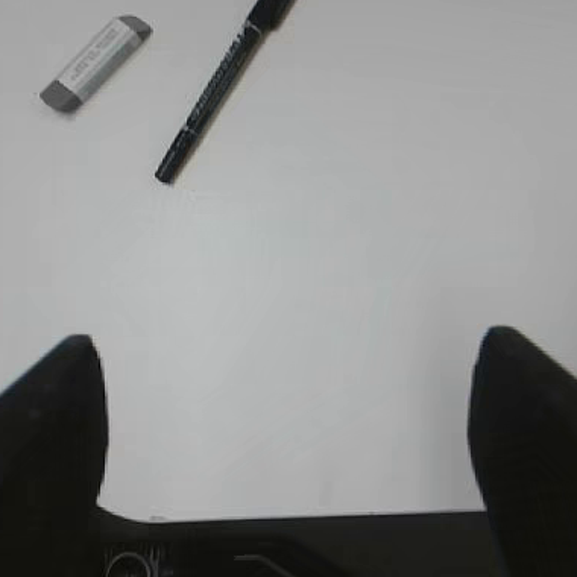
Prompt: If I push the small white-grey waste paper at (114, 43) from its left side, will it move away from the centre or toward the centre of the photo?
(A) toward the centre
(B) away from the centre
Response: (A)

Prompt: To reach the small white-grey waste paper at (114, 43) from the image centre, should the gripper move towards or away from the image's right edge?
(A) towards
(B) away from
Response: (B)

